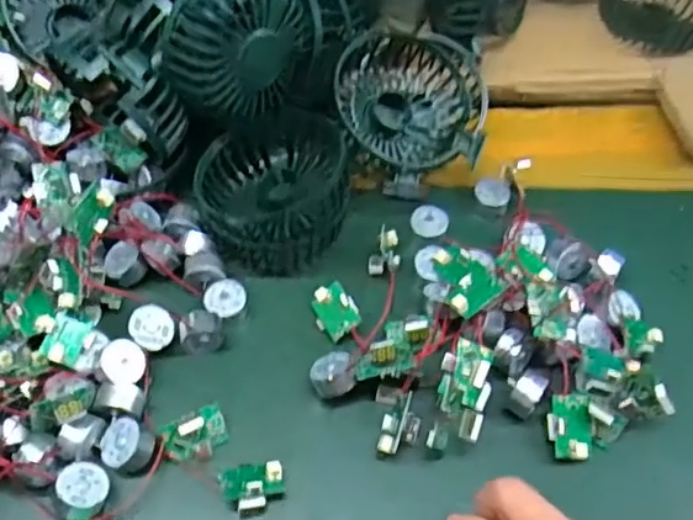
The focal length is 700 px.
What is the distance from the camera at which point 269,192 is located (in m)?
0.426

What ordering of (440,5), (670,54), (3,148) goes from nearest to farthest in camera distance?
(3,148), (440,5), (670,54)

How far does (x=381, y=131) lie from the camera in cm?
44.5

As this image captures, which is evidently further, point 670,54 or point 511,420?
point 670,54

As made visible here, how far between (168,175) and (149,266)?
60 millimetres

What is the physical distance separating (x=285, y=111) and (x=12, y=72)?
6.49 inches

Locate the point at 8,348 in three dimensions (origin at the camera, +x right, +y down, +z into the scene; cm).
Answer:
(-17.5, 4.6, 36.0)

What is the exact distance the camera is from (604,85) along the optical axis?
50.2 cm

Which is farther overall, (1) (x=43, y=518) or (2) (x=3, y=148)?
(2) (x=3, y=148)

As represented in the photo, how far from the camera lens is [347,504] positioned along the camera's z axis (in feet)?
1.105

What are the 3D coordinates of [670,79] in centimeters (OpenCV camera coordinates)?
(23.6, -13.1, 50.7)

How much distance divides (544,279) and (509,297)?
2.1 cm

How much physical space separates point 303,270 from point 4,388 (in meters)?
0.172

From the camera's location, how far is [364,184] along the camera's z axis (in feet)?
1.506

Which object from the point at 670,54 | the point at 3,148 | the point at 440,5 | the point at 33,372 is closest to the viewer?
the point at 33,372

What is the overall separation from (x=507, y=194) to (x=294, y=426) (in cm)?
20.4

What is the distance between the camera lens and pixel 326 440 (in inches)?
14.10

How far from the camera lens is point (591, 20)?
0.546 m

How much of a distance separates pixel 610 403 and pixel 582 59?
0.274 meters

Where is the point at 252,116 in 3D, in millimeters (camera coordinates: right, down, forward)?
(-57, -87, 423)

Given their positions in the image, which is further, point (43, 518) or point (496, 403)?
point (496, 403)

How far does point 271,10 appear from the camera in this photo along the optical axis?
389mm

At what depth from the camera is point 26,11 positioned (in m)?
0.480
